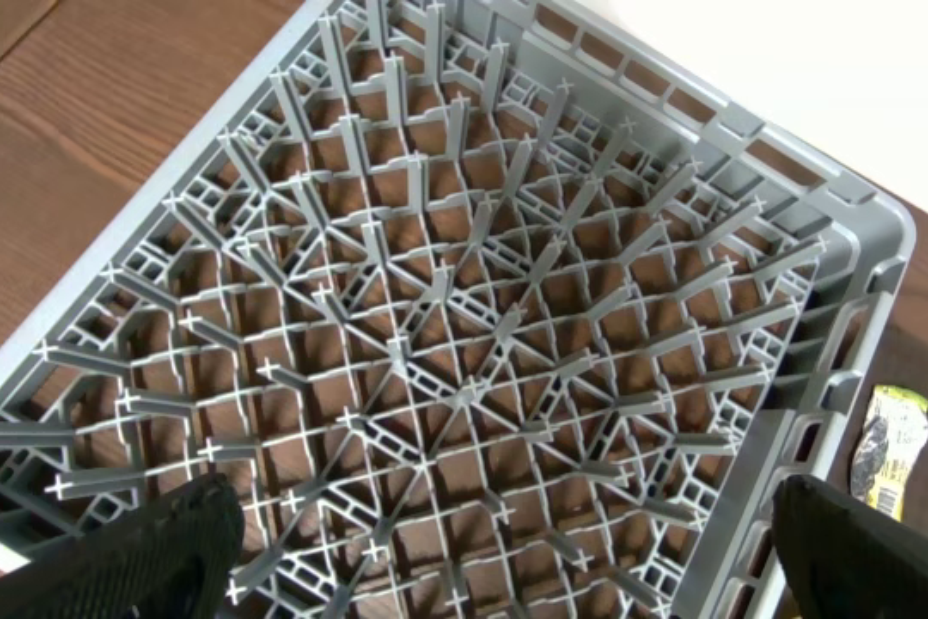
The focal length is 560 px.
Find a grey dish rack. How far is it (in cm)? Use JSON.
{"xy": [476, 300], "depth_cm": 43.5}
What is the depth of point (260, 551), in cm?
37.8
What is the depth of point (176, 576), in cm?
8.2
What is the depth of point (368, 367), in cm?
41.3
